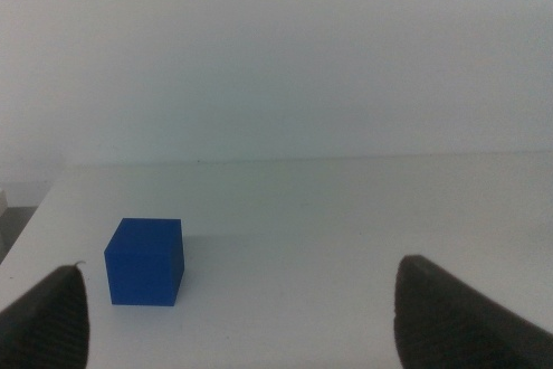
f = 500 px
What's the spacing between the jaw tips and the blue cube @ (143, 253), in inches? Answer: 11
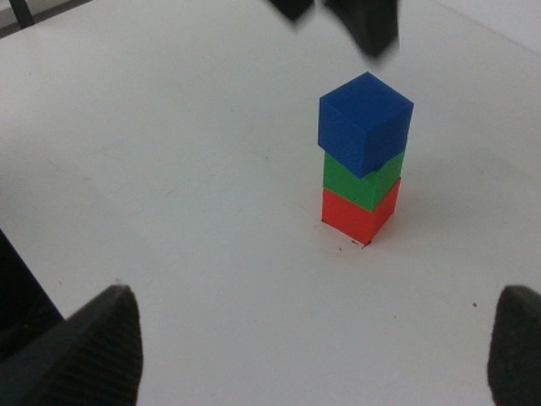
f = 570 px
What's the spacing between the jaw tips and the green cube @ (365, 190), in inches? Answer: 14
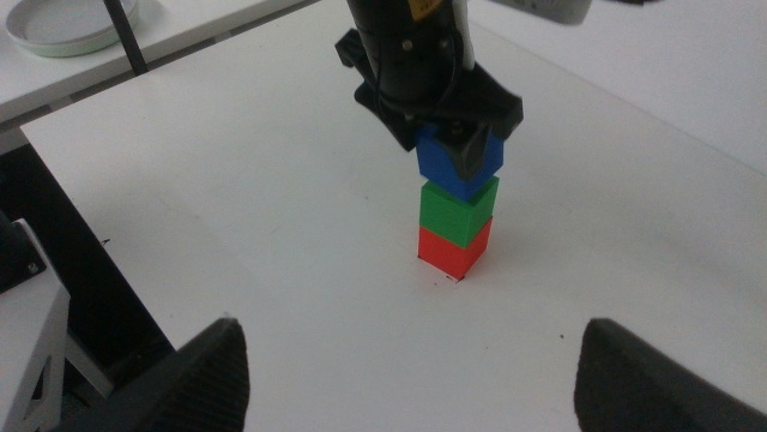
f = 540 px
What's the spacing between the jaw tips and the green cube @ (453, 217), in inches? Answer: 14
